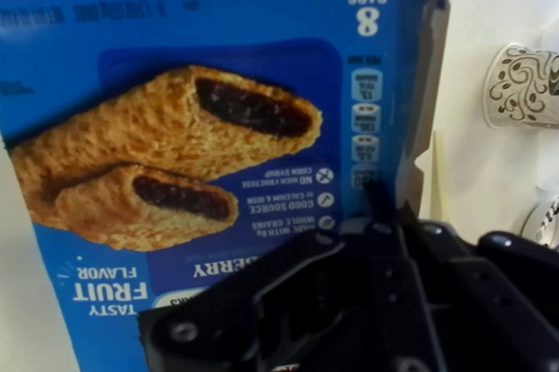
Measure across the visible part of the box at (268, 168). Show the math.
Actual size ~ 15.2 cm
Edge pixels: (20, 186), (411, 159)
Size in the image = sqrt((411 - 20)**2 + (186 - 159)**2) = 392 px
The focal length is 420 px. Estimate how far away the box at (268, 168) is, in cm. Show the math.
Distance = focal length * actual size / size in the image = 420 * 15.2 / 392 = 16.3 cm
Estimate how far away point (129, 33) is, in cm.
14.6
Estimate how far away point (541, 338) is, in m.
0.075
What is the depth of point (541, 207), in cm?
57.6
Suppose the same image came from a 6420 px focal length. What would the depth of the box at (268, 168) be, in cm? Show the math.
Distance = focal length * actual size / size in the image = 6420 * 15.2 / 392 = 248.9 cm
